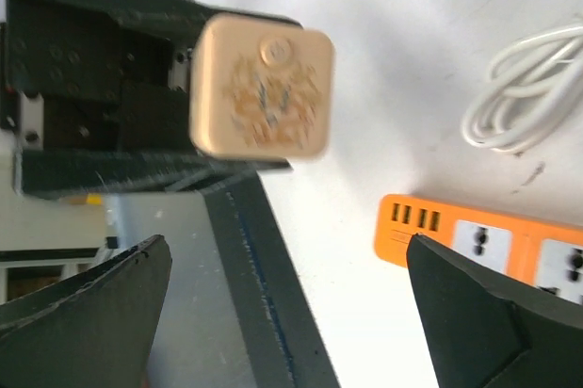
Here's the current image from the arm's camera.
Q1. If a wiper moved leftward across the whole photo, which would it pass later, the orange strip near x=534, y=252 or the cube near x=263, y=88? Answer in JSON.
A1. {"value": "the cube"}

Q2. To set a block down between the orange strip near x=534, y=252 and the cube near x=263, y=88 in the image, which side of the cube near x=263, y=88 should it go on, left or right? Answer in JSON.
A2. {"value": "right"}

